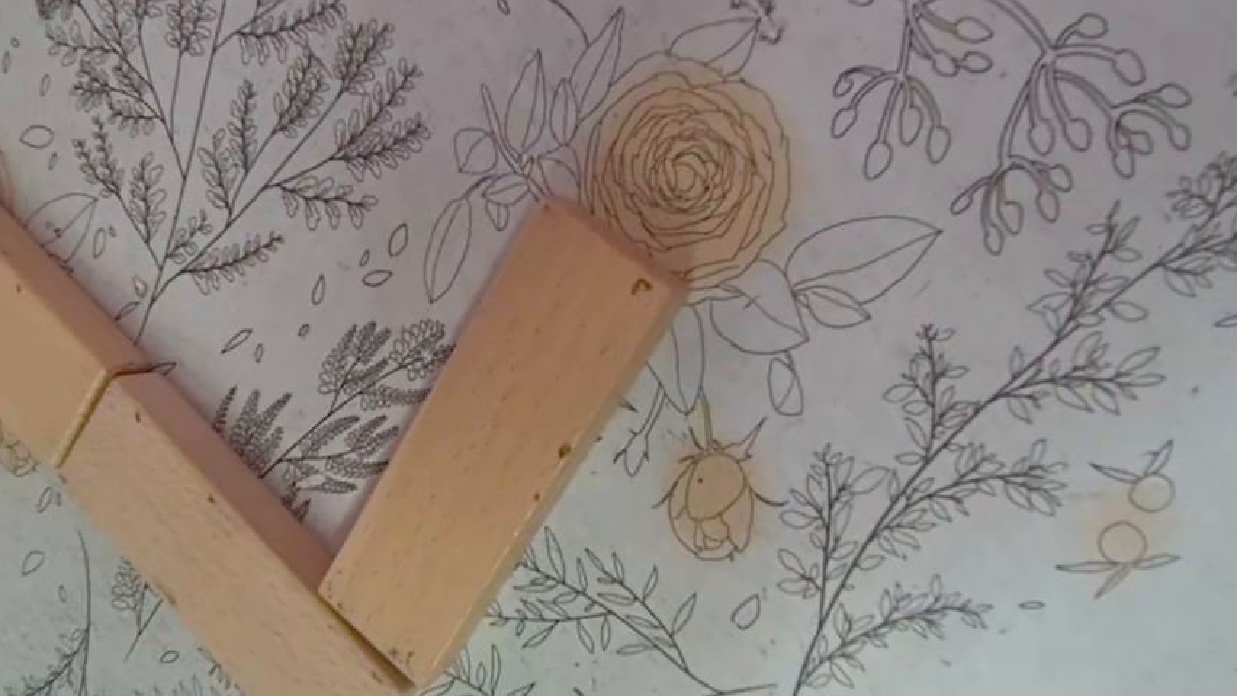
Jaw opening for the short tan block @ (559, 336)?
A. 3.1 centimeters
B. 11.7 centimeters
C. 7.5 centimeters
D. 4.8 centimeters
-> A
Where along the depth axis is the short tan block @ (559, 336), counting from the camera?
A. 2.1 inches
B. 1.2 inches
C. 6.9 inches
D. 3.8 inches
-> C
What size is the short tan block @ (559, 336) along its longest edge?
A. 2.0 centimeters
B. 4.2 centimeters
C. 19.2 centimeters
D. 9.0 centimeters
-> D
